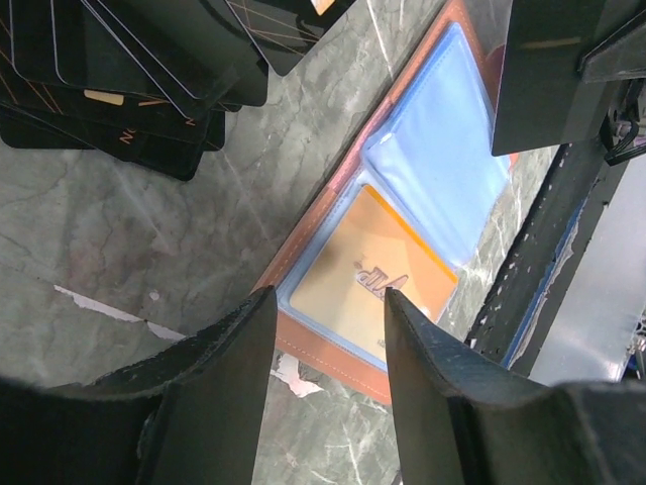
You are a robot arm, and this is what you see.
Does the spot at pixel (538, 162) appear deeper in the image than the spot at pixel (621, 262)? (Y/N) -> N
Does the spot at pixel (458, 155) appear deeper in the image than the spot at pixel (367, 88)? (Y/N) -> Y
Does the spot at pixel (205, 465) appear deeper in the image than the spot at pixel (566, 64)? (Y/N) -> N
the depth at the spot at pixel (97, 199)? Reply in plain English. -> The estimated depth of the spot at pixel (97, 199) from the camera is 4.5 inches.
Between the spot at pixel (538, 162) and the spot at pixel (621, 262), how far is it? Reply in plain English. -> The estimated distance from the spot at pixel (538, 162) to the spot at pixel (621, 262) is 11.6 inches.
